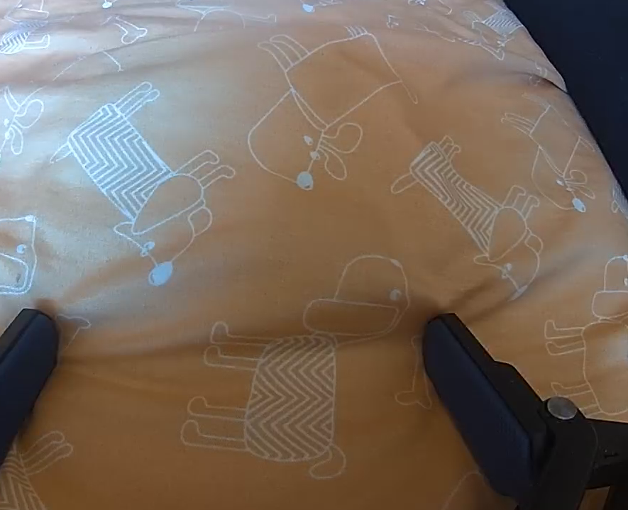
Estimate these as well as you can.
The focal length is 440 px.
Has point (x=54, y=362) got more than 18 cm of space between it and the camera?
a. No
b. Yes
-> a
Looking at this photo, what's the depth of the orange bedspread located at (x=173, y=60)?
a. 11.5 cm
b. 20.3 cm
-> a
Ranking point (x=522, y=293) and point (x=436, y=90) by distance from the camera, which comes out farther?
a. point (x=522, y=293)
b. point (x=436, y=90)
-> b
